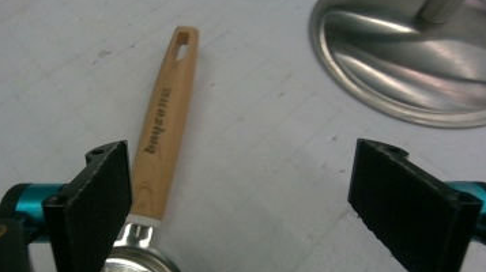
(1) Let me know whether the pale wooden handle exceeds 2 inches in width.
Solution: no
